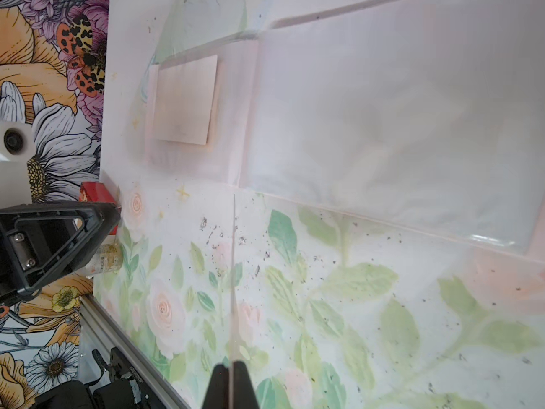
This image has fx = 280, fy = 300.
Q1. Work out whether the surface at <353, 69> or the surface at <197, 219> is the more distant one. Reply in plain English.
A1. The surface at <197, 219> lies farther out.

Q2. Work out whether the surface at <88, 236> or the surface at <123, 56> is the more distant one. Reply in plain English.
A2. The surface at <123, 56> lies farther out.

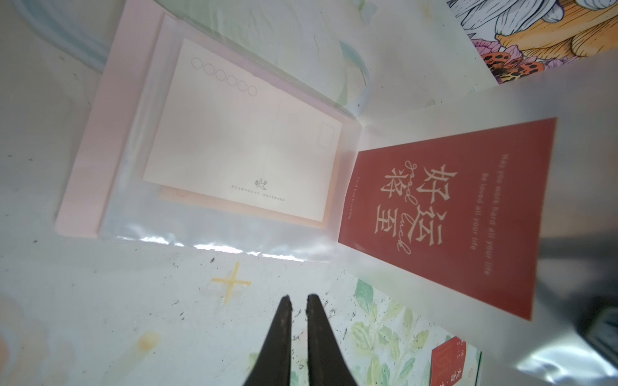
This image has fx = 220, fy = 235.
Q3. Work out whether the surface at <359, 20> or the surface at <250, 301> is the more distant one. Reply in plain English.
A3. The surface at <359, 20> lies farther out.

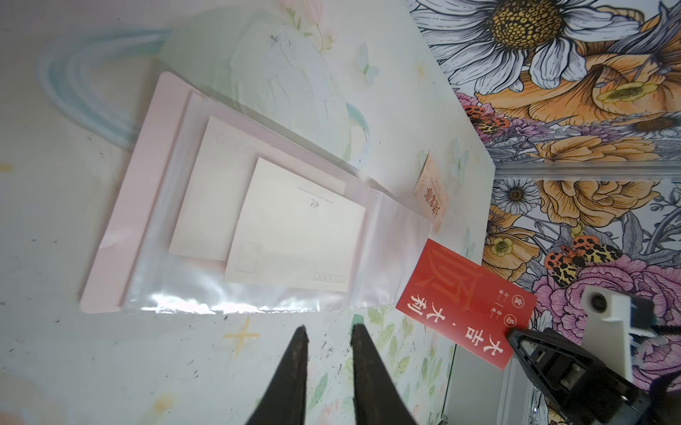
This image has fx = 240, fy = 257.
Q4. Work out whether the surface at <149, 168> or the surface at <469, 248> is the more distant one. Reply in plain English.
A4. The surface at <469, 248> lies farther out.

